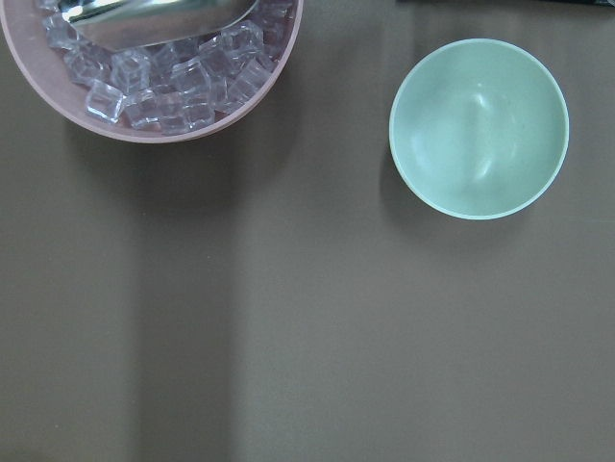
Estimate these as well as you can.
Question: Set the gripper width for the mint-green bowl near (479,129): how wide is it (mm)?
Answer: 137 mm

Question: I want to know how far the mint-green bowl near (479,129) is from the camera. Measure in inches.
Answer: 15 in

